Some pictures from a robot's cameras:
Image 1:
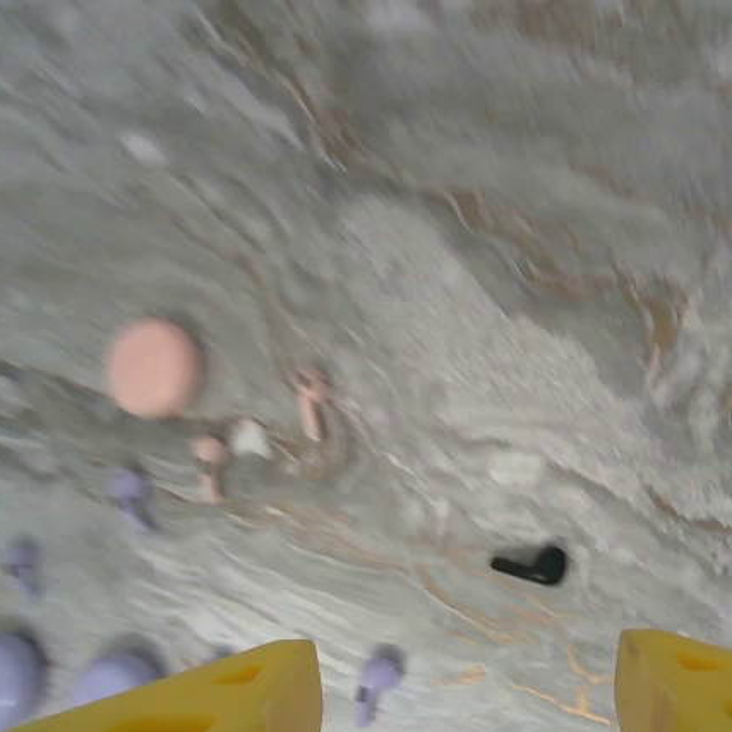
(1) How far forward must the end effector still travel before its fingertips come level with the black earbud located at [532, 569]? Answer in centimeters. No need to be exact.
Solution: 15
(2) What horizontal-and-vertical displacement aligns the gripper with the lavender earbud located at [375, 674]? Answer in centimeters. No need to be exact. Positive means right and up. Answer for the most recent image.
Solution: (-4, -15)
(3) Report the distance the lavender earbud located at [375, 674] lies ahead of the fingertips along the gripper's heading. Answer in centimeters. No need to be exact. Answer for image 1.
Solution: 14
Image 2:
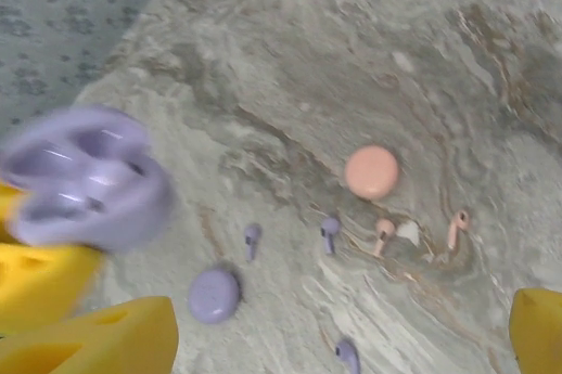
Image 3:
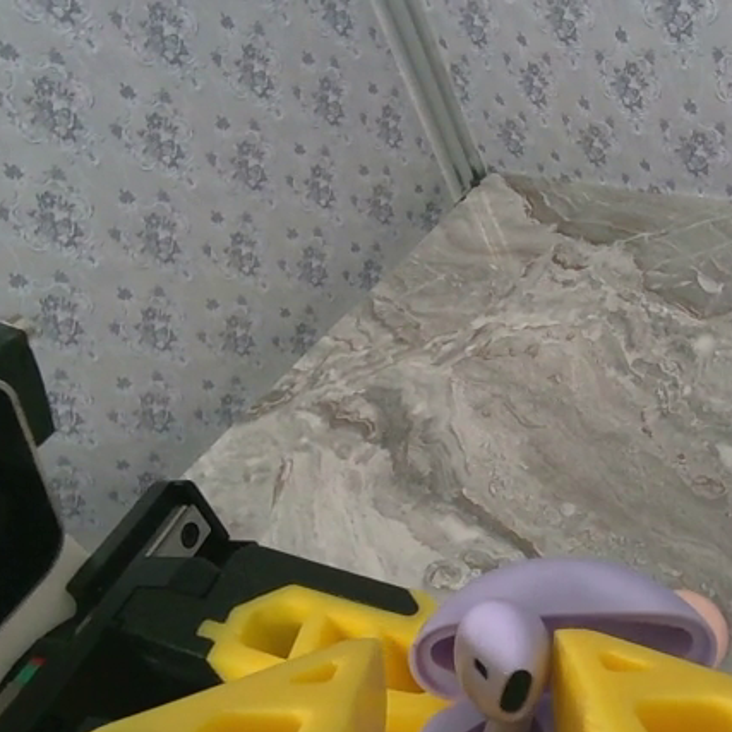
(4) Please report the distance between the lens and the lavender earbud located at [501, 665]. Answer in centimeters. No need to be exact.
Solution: 9
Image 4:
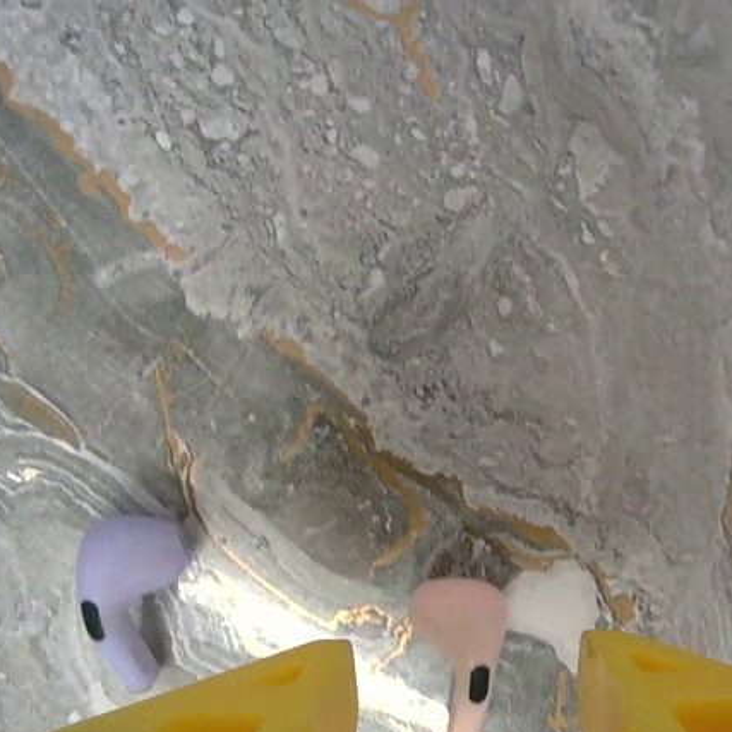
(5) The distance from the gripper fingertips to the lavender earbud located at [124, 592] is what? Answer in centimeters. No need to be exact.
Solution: 6
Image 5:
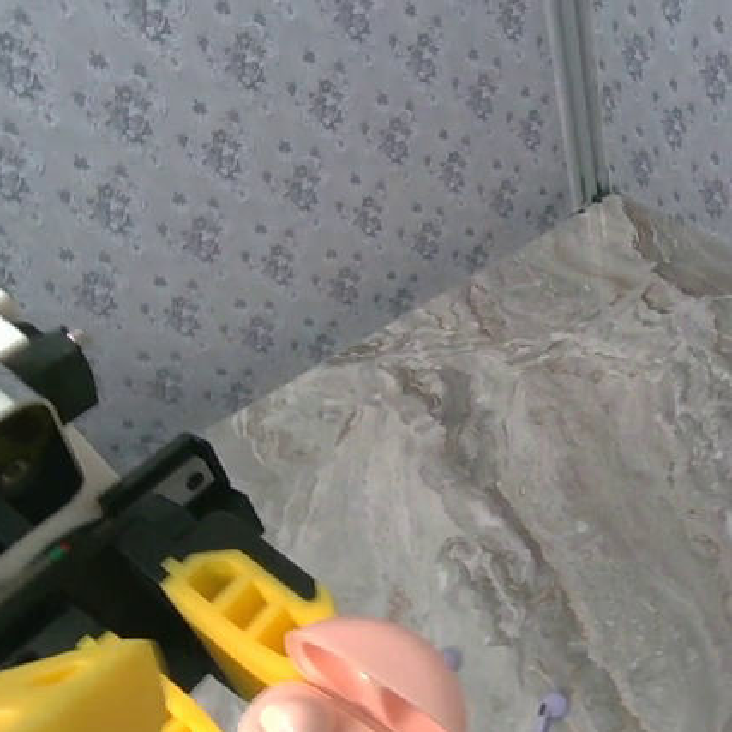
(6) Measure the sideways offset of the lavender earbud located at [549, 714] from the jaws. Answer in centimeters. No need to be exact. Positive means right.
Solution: 6
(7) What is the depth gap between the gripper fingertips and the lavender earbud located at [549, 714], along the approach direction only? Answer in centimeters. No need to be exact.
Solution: 24
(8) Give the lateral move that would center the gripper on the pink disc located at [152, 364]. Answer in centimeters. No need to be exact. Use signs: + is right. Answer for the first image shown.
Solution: -15
